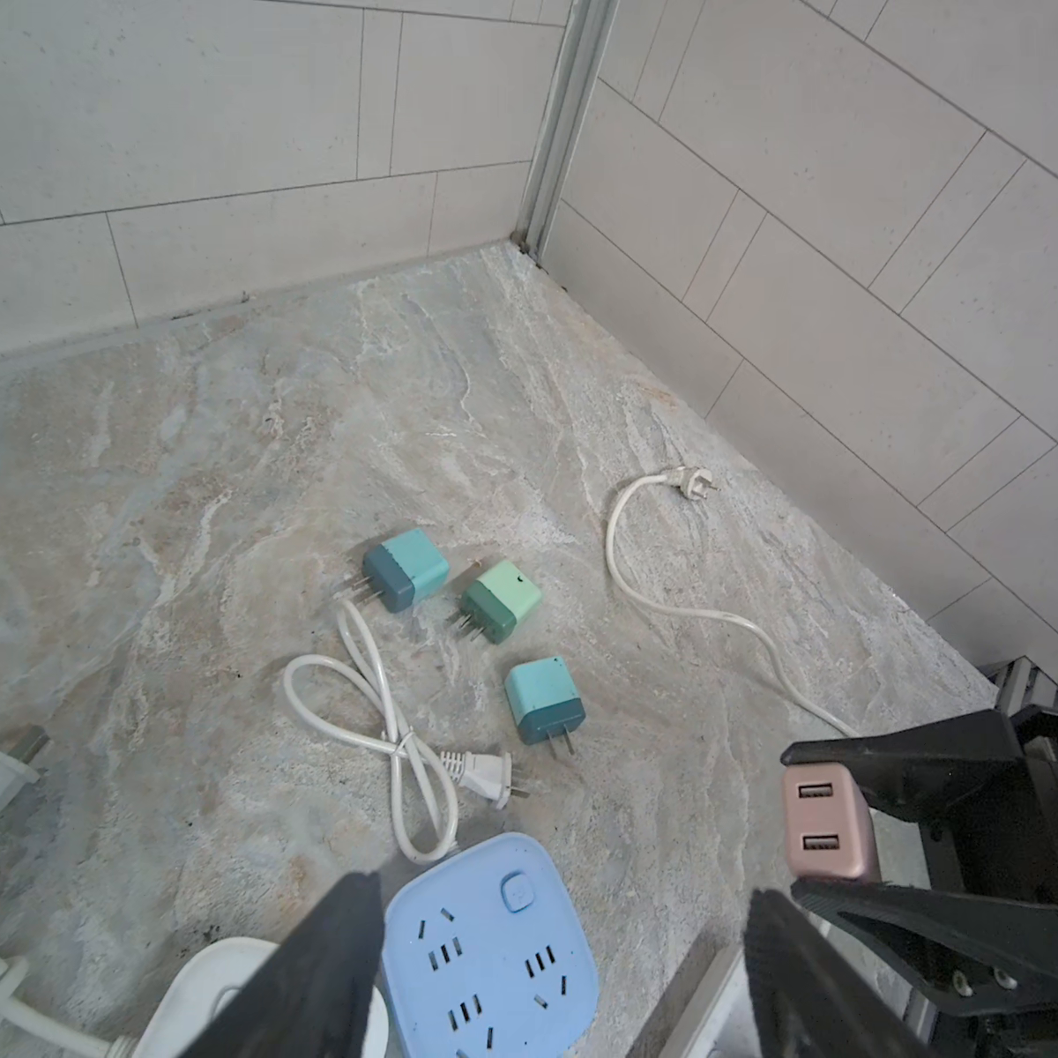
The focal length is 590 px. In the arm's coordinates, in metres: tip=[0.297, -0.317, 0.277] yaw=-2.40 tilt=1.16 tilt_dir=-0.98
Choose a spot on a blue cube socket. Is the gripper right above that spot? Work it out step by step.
Blue cube socket: pixel (406, 570)
Spot straight below the gripper: (389, 1014)
Offset right in the picture ~ -0.030 m (measured in the arm's xy plane; from this camera angle, the point appears right of the landing spot)
Offset up in the picture ~ 0.227 m
Picture right, in the arm's axes = (cos(yaw), sin(yaw)) = (cos(-2.40), sin(-2.40)) = (-0.737, -0.675)
Picture up, in the arm's axes = (-sin(yaw), cos(yaw)) = (0.675, -0.737)
Move = offset right * picture right + offset up * picture up = -0.030 * (-0.737, -0.675) + 0.227 * (0.675, -0.737) = (0.175, -0.147) m
Goal = tip + move = (0.297, -0.317) + (0.175, -0.147) = (0.472, -0.464) m
Length of the move = sqrt(0.175**2 + (-0.147)**2) = 0.229 m
Lined up (within 0.02 m)? 0.229 >= 0.02, so no
